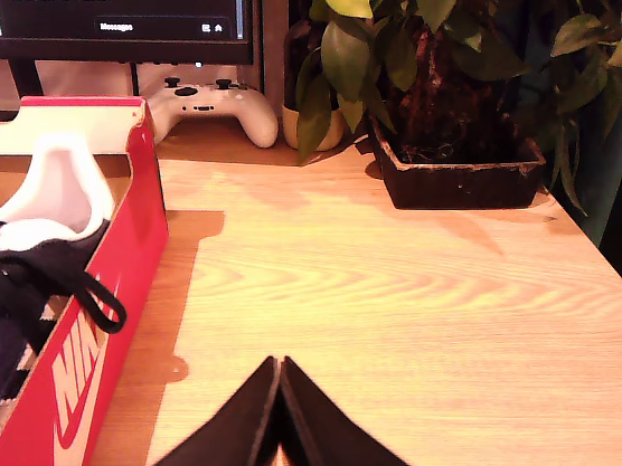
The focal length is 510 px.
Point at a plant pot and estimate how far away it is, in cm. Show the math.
Location: (491, 186)
Edges: (378, 161), (538, 184)
Size in the image = sqrt((538 - 378)**2 + (184 - 161)**2) = 162 px
True size ~ 13.2 cm
Depth = focal length * true size / size in the image = 510 * 13.2 / 162 = 41.6 cm
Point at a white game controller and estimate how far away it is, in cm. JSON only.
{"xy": [178, 102], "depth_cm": 55.3}
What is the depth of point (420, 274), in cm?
36.6
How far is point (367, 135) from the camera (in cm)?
56.9
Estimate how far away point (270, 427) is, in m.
0.103
